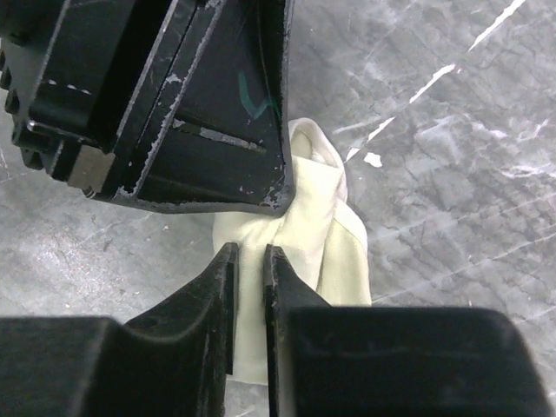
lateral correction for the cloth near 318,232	right
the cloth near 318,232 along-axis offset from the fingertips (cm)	1.0
